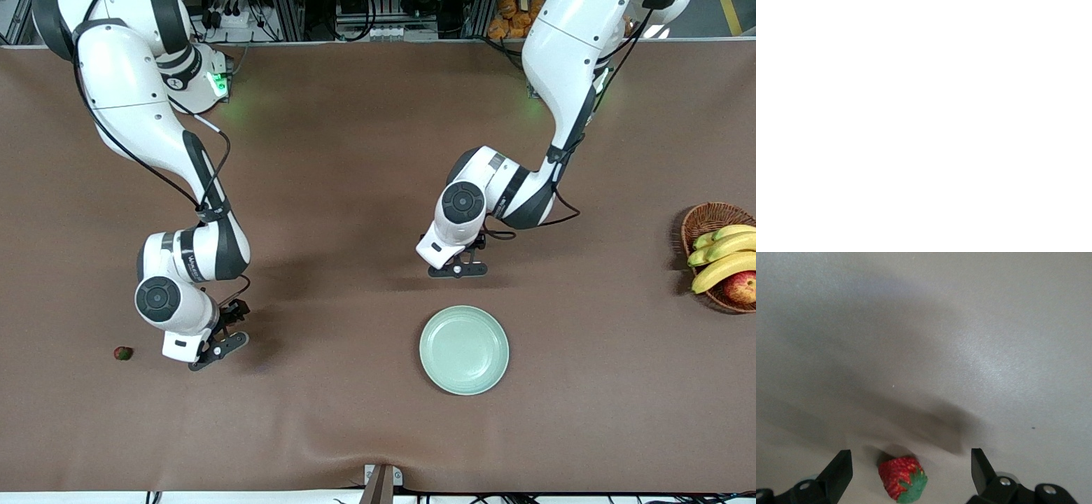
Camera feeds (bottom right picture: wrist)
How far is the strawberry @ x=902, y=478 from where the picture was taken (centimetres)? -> 14.1 cm
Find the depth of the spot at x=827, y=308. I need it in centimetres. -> 13.9 cm
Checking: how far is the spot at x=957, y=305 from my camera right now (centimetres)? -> 14.0 cm
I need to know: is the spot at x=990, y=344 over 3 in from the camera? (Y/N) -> Y
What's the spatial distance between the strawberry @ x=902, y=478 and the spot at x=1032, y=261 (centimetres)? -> 17.2 cm
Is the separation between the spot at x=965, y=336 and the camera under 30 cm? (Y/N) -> Y
